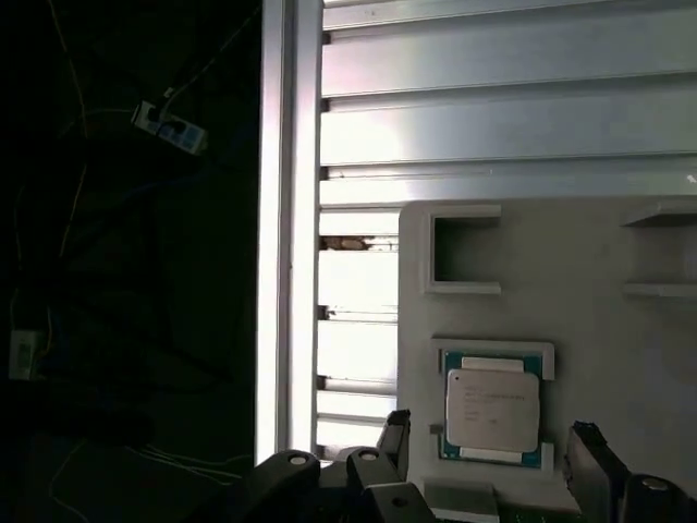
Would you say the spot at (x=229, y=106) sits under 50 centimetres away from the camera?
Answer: No
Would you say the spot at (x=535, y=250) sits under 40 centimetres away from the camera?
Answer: Yes
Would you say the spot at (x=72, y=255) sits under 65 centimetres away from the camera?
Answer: No
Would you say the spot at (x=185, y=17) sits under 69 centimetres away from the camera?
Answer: No
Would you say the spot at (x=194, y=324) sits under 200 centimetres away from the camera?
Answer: Yes
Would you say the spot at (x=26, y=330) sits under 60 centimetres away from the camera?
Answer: No
